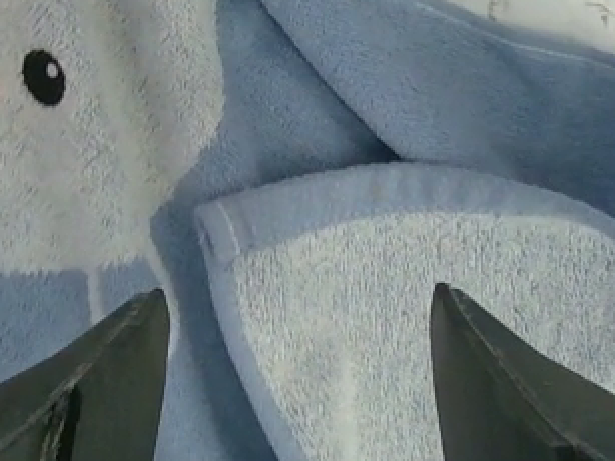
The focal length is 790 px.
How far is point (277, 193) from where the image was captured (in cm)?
22.9

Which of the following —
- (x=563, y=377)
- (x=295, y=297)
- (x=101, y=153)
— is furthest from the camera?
(x=295, y=297)

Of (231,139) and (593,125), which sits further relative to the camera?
(593,125)

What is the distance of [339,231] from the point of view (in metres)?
0.243

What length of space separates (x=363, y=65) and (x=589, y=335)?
0.396ft

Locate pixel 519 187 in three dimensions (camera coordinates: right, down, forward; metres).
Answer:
(0.066, -0.014, 0.244)

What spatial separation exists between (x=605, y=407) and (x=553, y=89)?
0.192m

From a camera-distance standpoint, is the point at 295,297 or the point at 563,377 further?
the point at 295,297

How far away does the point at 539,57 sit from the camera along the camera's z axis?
10.39 inches

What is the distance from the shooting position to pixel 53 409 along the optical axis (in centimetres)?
8.9

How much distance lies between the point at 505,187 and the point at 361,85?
0.179ft

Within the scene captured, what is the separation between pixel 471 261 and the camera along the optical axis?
261mm

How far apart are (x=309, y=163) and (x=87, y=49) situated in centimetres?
7.2

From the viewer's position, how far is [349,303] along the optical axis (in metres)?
0.247

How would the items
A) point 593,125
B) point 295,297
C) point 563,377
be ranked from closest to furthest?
point 563,377, point 295,297, point 593,125

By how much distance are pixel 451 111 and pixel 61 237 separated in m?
0.124

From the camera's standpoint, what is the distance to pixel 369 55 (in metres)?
0.235

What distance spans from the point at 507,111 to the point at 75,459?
0.665 feet

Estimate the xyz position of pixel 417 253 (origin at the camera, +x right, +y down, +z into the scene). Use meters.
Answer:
(0.036, 0.007, 0.256)

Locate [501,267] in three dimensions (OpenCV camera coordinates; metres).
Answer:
(0.064, 0.012, 0.262)

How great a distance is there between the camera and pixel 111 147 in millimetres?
213

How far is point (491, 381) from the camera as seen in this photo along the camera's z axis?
0.099 meters
